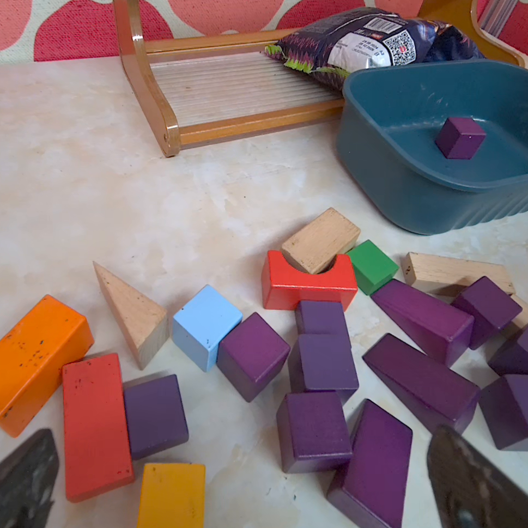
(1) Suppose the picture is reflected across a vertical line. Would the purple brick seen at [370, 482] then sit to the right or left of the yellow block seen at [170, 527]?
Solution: Left.
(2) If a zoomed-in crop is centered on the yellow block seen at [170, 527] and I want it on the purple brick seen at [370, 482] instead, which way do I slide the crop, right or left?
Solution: Right.
